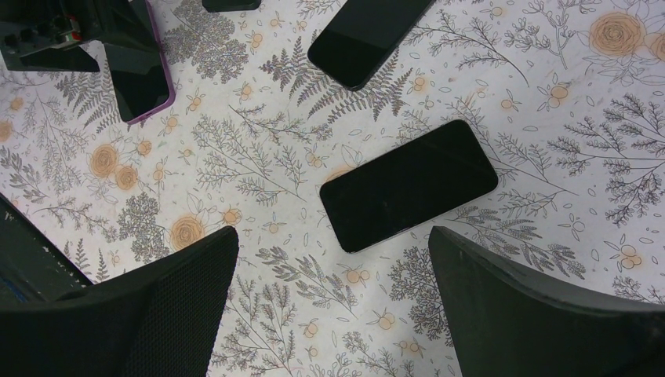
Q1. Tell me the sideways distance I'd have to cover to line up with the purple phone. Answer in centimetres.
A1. 22.6 centimetres left

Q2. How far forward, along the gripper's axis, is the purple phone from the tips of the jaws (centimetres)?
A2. 27.7 centimetres

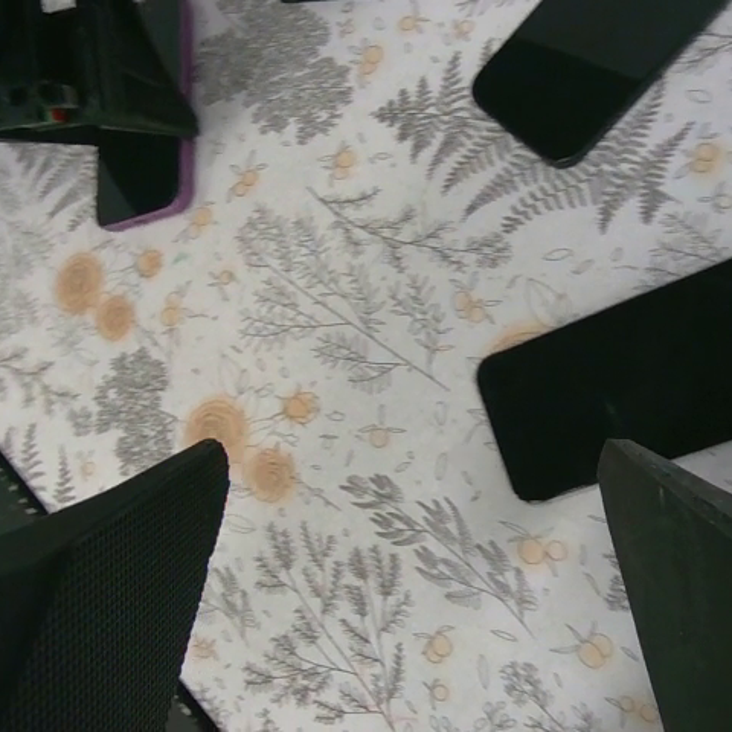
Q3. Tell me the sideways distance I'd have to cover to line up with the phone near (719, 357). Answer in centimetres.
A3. 12.1 centimetres right

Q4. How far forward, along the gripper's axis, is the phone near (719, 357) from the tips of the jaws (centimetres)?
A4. 9.2 centimetres

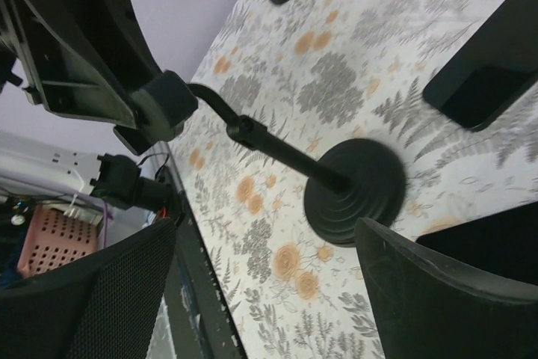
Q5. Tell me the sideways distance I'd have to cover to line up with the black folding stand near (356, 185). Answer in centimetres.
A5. 8.5 centimetres right

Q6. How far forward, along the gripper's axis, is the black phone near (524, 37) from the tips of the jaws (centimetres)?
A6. 16.5 centimetres

